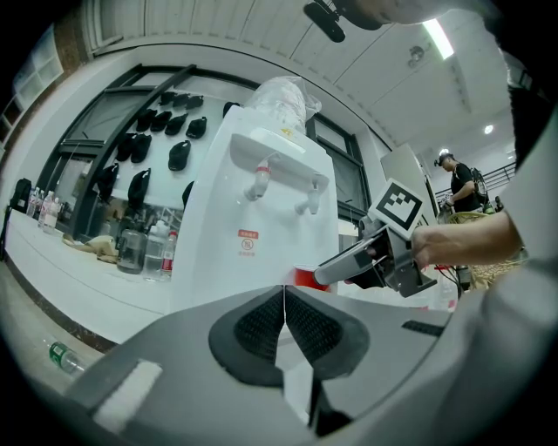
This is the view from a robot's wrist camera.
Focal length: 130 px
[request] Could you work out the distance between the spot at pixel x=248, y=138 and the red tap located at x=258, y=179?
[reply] 0.094 m
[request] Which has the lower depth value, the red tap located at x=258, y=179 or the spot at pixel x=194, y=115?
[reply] the red tap located at x=258, y=179
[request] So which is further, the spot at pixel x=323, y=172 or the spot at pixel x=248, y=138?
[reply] the spot at pixel x=323, y=172
